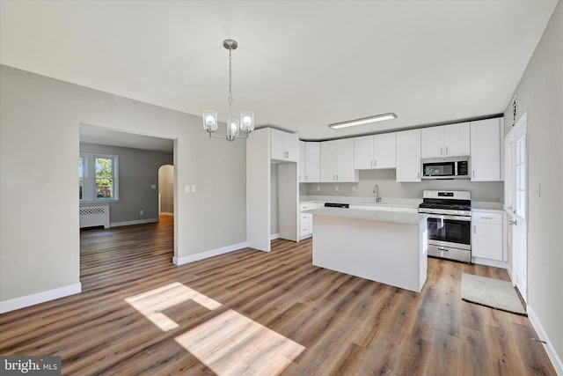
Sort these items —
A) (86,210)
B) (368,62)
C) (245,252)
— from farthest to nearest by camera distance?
(86,210) → (245,252) → (368,62)

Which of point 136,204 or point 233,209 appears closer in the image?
point 233,209

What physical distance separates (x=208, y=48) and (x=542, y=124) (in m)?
2.91

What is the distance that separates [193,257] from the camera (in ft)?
13.9

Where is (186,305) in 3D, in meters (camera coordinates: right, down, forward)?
(-1.06, 1.29, 2.73)

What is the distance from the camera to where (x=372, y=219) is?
9.89ft

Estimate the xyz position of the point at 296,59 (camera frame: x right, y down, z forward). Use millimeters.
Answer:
(142, -1254, 2406)

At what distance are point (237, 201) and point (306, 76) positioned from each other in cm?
295

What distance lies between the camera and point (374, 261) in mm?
3350

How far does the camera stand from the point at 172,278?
11.4 ft

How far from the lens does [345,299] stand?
2.83 metres

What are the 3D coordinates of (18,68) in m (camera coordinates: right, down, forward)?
(-2.75, -1.25, 2.58)

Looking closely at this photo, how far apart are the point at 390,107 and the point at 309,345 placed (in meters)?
3.41

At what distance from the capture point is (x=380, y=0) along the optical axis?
64.6 inches

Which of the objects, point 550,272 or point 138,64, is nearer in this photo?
point 550,272

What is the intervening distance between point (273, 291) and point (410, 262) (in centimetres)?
174

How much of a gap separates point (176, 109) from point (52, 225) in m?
2.25

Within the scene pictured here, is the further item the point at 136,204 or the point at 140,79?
the point at 136,204

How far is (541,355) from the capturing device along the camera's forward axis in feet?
6.30

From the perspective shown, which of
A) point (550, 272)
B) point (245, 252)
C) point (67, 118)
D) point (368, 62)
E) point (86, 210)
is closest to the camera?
point (550, 272)

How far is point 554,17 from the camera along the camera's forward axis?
68.7 inches

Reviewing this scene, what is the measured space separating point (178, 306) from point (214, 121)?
2023 millimetres

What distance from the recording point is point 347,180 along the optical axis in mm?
5910
